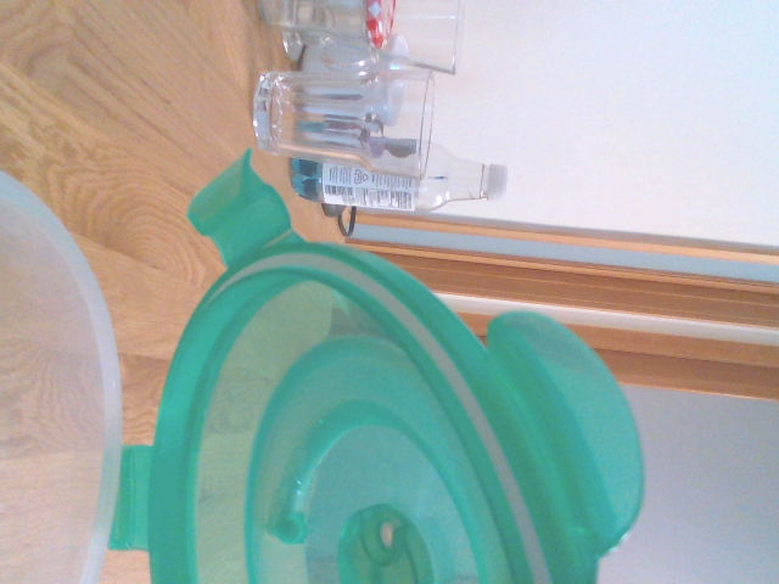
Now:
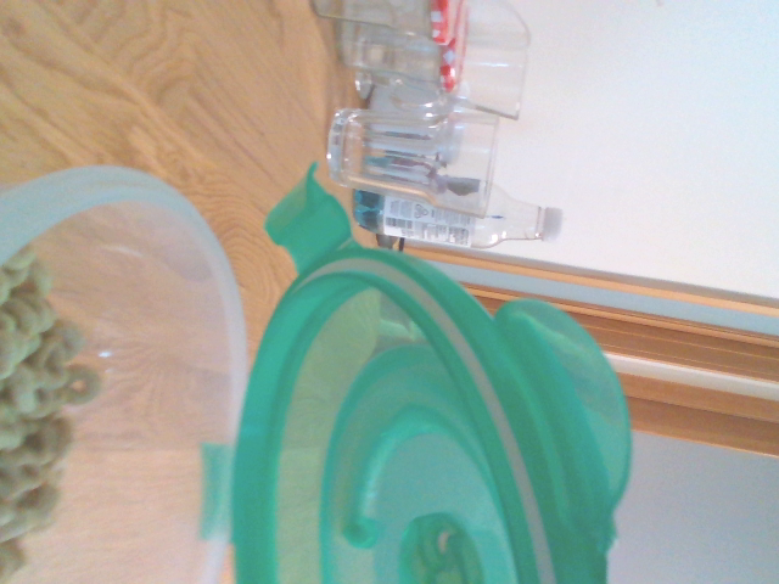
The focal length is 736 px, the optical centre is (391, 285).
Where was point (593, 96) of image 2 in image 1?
[539, 47]
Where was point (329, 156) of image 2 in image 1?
[255, 123]
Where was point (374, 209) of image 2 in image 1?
[312, 178]
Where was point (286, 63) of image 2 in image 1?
[193, 24]
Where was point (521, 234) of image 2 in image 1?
[466, 194]
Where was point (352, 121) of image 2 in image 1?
[278, 84]
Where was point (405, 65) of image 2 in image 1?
[331, 21]
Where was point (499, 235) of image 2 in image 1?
[443, 196]
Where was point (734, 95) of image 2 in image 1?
[682, 39]
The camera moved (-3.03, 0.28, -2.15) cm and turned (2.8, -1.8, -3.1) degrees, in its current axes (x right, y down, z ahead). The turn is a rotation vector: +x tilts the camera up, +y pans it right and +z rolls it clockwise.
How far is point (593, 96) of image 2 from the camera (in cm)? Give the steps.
Match in image 1: (539, 47)
Lens distortion: small
Corrected for the turn = (539, 47) rotated by (-2.8, 1.8, 3.1) degrees = (573, 93)
Shift in x = 573 - 593 = -20 px
Pixels from centre = 573 - 391 = 182 px
Depth = (focal length * move right - pixels from centre * move ahead) / shift = (736 * (-3.03) - 182 * (-2.15)) / (-20) = (-2230.08 - (-391.3)) / (-20) = -1838.78 / (-20) = 91.9 cm
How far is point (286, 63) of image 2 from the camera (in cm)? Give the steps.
Match in image 1: (193, 24)
Lens distortion: small
Corrected for the turn = (193, 24) rotated by (-2.8, 1.8, 3.1) degrees = (234, 56)
Shift in x = 234 - 286 = -52 px
Pixels from centre = 234 - 391 = -157 px
Depth = (focal length * move right - pixels from centre * move ahead) / shift = (736 * (-3.03) - (-157) * (-2.15)) / (-52) = (-2230.08 - 337.55) / (-52) = -2567.63 / (-52) = 49.4 cm
